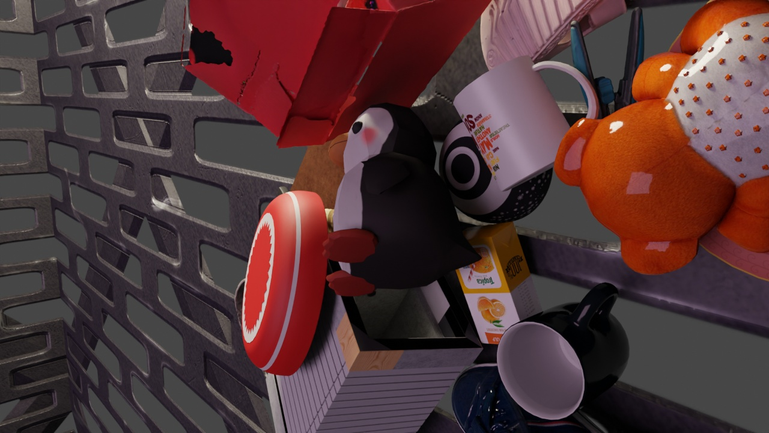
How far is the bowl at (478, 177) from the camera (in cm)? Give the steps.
Edges: (440, 151), (541, 203)
Physical size: about 11.4 cm
Size in the image = sqrt((541 - 440)^2 + (203 - 151)^2) = 114 px
Focal length: about 550 px
Depth = focal length * physical size / size in the image = 550 * 11.4 / 114 = 55.0 cm
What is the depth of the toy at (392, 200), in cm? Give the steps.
Edges: (399, 105), (399, 289)
Physical size: about 18.0 cm
Size in the image = 289 - 105 = 184 px
Depth = focal length * physical size / size in the image = 550 * 18.0 / 184 = 53.8 cm
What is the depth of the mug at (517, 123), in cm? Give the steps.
Edges: (475, 143), (589, 82)
Physical size: about 10.9 cm
Size in the image = sqrt((589 - 475)^2 + (143 - 82)^2) = 129 px
Depth = focal length * physical size / size in the image = 550 * 10.9 / 129 = 46.5 cm
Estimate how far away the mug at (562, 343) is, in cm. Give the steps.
Edges: (504, 387), (624, 331)
Physical size: about 11.7 cm
Size in the image = sqrt((624 - 504)^2 + (387 - 331)^2) = 132 px
Depth = focal length * physical size / size in the image = 550 * 11.7 / 132 = 48.8 cm
